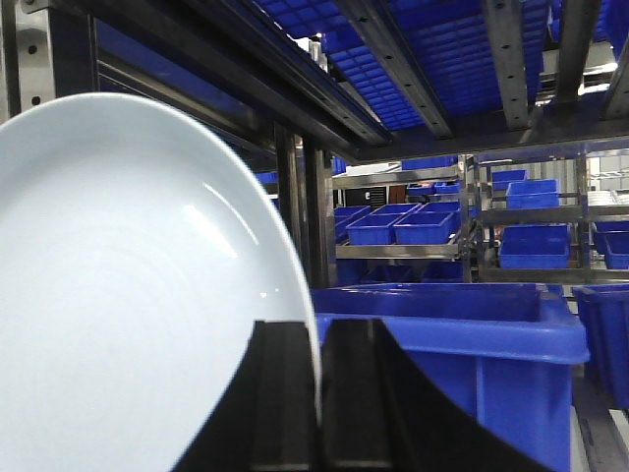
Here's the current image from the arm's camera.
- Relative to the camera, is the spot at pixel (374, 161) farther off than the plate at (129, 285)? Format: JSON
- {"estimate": true}
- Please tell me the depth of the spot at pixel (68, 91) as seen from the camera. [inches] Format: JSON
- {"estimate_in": 18.3}
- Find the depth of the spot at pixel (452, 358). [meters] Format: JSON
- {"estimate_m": 0.244}
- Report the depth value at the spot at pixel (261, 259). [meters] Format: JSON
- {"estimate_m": 0.157}
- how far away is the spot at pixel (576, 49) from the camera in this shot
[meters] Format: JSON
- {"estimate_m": 0.750}
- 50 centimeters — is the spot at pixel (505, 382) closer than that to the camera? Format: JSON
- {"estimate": true}
